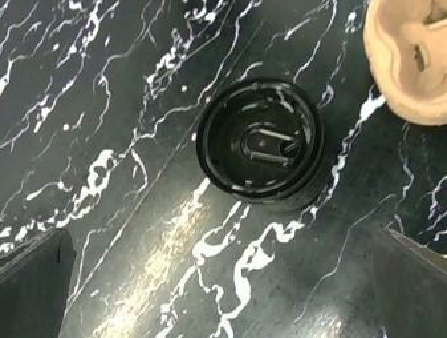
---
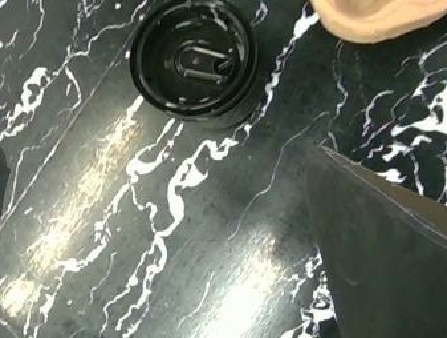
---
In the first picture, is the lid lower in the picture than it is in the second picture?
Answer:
Yes
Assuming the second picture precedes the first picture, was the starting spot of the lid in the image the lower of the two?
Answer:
No
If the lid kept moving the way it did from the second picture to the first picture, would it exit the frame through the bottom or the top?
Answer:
The bottom
